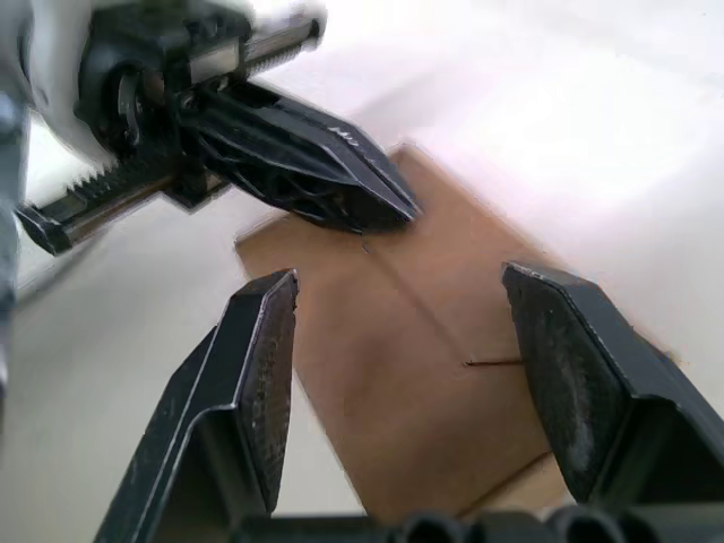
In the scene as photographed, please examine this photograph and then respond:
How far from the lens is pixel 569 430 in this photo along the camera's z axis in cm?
7.3

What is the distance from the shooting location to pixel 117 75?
0.12m

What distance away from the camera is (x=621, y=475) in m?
0.06

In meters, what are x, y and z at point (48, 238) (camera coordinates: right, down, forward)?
(-0.082, -0.008, 0.114)

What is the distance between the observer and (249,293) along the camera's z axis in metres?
0.08

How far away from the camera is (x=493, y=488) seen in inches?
3.22

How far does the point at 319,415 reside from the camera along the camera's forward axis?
101 millimetres

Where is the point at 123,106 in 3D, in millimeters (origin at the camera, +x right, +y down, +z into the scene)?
(-71, -48, 129)

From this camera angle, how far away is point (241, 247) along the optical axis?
147 millimetres

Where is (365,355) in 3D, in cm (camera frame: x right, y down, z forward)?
(0.0, 2.1, 10.7)

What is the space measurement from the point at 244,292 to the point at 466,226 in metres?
0.07

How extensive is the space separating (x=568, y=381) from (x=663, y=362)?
0.048ft

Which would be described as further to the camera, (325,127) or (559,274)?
(325,127)

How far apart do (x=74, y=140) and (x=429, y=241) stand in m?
0.12

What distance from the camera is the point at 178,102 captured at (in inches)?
4.96

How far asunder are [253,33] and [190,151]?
4.3 cm

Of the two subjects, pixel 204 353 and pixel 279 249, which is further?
pixel 279 249

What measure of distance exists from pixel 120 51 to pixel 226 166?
4.1cm

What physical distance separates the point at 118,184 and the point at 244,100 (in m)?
0.04

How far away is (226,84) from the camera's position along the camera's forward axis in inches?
5.35
